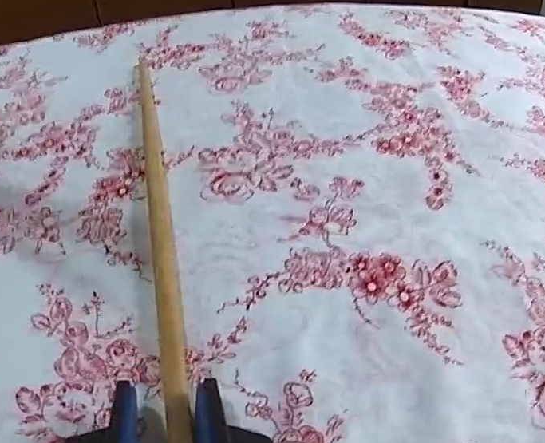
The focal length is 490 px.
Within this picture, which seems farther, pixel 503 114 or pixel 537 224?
pixel 503 114

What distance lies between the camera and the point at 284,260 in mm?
163

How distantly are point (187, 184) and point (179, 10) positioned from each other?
1244mm

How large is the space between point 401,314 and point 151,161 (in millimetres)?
114

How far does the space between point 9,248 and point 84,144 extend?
6.4cm

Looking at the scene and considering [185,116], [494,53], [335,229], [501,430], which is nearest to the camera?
[501,430]

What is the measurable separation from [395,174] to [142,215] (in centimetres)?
10.2

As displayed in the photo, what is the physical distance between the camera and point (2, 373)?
0.418ft

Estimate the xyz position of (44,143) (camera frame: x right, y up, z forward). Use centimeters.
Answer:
(-10.4, 3.9, 20.9)

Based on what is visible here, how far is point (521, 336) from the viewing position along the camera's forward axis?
144mm

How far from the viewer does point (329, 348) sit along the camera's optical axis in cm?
14.0

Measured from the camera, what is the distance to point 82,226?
0.172 m

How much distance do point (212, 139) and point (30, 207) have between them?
0.269 feet

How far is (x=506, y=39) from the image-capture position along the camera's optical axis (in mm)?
318

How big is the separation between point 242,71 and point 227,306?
5.89 inches

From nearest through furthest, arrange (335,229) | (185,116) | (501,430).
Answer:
1. (501,430)
2. (335,229)
3. (185,116)

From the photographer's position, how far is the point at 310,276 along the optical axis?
0.159m

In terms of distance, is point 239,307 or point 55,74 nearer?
point 239,307

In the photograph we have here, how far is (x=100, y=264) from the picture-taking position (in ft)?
0.522

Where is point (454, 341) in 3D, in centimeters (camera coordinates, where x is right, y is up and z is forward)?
(5.8, -3.5, 14.3)

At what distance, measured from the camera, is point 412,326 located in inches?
5.77

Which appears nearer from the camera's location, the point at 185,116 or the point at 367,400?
the point at 367,400

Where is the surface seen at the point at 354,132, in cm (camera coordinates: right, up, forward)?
(3.8, 4.0, 21.8)
